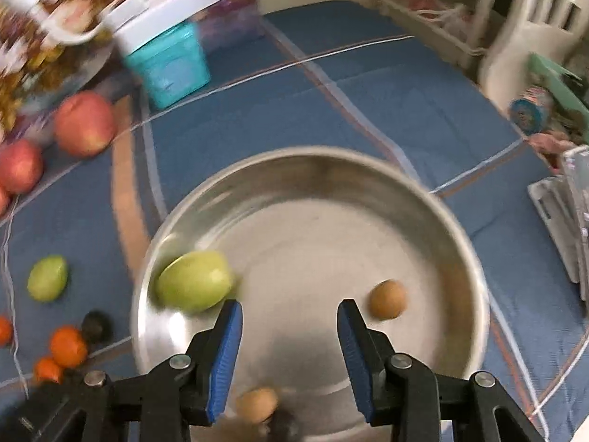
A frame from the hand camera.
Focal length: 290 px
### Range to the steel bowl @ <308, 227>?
About 21.8cm.

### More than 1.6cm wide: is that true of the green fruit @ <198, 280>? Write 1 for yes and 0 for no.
1

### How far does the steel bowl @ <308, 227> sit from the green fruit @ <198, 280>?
roughly 9.1cm

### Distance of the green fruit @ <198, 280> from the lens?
Estimated at 17.5cm.

